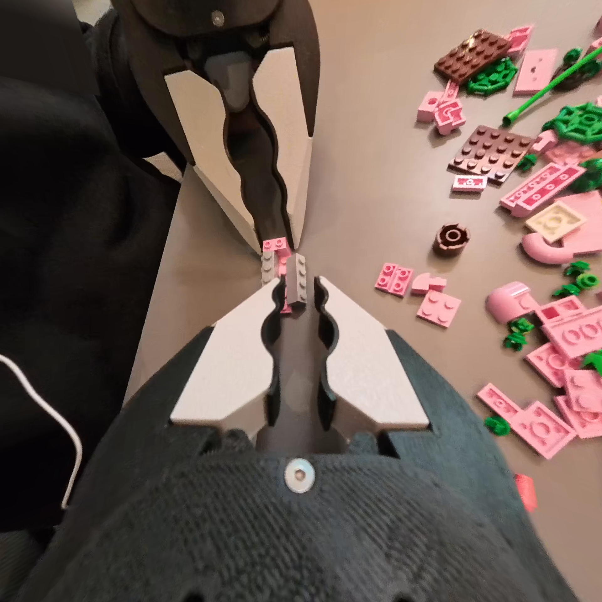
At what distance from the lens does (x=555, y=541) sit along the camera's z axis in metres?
0.099

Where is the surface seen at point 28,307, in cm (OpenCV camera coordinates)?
(-17.0, 0.4, 15.7)

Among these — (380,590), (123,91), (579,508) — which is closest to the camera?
(380,590)

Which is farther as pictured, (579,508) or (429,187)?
(429,187)

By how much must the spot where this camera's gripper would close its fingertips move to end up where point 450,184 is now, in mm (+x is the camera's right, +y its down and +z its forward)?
(92, -57, 2)

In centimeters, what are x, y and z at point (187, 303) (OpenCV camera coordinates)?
(-8.4, 0.2, 18.9)

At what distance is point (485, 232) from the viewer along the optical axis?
0.141m

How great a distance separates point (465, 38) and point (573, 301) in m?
0.203

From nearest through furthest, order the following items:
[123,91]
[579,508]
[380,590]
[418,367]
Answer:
[380,590]
[418,367]
[579,508]
[123,91]

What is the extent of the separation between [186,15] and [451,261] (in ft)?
0.583

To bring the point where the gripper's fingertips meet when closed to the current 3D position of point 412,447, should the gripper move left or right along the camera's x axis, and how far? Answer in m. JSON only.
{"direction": "right", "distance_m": 0.026}

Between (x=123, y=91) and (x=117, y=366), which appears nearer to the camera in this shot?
(x=117, y=366)

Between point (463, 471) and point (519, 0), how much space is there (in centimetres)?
30.3

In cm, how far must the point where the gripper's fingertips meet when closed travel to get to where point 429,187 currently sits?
9.9

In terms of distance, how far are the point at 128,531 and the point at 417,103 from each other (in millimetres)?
252

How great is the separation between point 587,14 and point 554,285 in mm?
187

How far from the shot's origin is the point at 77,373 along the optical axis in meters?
0.167

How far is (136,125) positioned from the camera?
26.1cm

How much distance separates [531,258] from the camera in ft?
0.427

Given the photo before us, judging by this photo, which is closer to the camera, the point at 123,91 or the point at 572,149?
the point at 572,149

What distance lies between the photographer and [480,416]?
11.7 centimetres

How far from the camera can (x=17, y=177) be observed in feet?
0.518

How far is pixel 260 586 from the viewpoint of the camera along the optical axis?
38 mm

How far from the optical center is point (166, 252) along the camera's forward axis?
0.690 feet

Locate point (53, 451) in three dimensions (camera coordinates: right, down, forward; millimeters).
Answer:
(-154, 94, 157)

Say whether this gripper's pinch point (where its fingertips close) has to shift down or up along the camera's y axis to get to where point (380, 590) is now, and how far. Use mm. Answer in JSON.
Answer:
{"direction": "down", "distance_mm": 57}

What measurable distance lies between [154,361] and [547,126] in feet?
0.930
